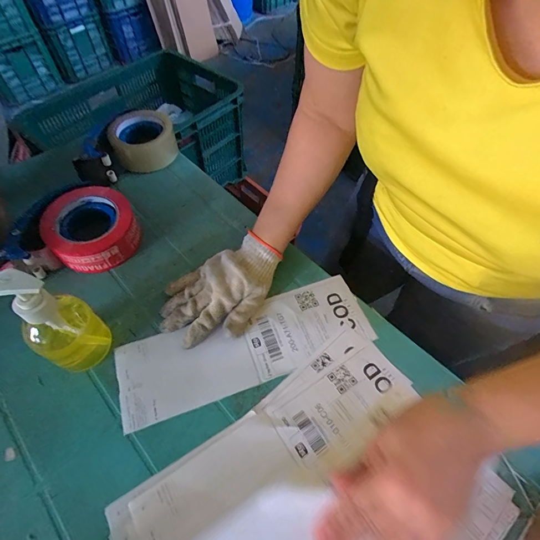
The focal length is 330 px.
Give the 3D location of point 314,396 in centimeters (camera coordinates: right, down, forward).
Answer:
(4.9, 14.0, 36.5)

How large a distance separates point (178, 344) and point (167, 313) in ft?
0.14

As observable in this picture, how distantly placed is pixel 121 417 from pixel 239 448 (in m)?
0.13

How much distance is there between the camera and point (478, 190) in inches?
8.71

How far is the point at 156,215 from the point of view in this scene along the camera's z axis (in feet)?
1.66

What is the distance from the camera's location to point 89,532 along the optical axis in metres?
0.30

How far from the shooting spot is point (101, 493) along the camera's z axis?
32.1 centimetres

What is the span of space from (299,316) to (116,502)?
10.52 inches

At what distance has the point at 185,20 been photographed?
2.19 m

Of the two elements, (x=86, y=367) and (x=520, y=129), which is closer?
(x=520, y=129)

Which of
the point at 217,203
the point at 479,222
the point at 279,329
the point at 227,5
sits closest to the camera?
the point at 479,222

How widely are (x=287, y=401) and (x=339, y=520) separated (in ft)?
0.45

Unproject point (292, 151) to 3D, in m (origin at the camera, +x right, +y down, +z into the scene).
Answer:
(0.027, -0.143, 0.396)

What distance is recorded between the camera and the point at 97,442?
34.4 cm

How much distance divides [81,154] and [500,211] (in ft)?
1.71

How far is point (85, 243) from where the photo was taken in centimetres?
41.6

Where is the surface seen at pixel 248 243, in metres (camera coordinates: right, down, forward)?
(-0.028, -0.035, 0.428)

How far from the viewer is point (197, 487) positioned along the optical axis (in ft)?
1.04

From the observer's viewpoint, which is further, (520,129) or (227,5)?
(227,5)

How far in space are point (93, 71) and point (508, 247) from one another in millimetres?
2491

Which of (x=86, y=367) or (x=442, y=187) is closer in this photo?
(x=442, y=187)

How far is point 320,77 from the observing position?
0.34 m

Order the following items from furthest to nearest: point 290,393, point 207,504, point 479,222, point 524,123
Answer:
point 290,393, point 207,504, point 479,222, point 524,123
